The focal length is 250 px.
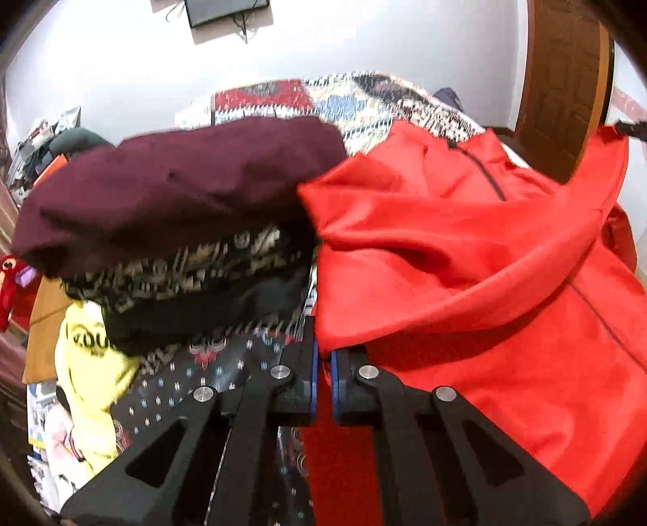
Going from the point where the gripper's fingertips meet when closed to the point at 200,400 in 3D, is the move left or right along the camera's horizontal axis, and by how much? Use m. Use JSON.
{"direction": "left", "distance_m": 0.037}

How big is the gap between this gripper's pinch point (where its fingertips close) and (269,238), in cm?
8.3

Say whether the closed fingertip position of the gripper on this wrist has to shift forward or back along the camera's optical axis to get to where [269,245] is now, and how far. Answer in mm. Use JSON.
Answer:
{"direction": "forward", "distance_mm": 55}

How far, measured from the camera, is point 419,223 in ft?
0.498

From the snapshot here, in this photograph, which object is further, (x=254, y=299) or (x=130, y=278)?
(x=254, y=299)

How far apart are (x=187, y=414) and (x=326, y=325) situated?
2.44 inches

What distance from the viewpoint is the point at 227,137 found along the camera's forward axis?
0.168 m

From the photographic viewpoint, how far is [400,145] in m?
0.270

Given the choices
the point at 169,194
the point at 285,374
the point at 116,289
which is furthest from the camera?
the point at 116,289

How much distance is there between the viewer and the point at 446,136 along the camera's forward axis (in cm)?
45.0

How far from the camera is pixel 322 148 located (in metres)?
0.173

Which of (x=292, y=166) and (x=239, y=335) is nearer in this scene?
(x=292, y=166)

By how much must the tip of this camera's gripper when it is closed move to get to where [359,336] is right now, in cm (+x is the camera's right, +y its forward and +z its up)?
(1.3, -4.1, 0.6)

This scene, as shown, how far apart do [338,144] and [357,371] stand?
16.9cm

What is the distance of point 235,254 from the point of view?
178 mm

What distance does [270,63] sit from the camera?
99.0 centimetres

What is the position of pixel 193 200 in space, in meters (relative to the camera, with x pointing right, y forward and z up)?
(-0.077, 0.129, 0.035)

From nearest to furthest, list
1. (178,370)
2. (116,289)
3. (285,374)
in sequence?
(285,374) < (116,289) < (178,370)

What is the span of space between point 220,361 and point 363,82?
73.9 cm

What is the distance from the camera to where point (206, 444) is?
0.046 meters

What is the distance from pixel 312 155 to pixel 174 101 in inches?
55.01

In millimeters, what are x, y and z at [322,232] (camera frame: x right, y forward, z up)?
(-1, 155, 17)

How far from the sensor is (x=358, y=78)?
23.33 inches

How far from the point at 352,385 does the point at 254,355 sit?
0.168 metres

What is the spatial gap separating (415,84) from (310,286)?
1.650 meters

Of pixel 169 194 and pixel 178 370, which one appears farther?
pixel 178 370

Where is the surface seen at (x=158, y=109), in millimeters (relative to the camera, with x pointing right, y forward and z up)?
(-930, 963, 844)
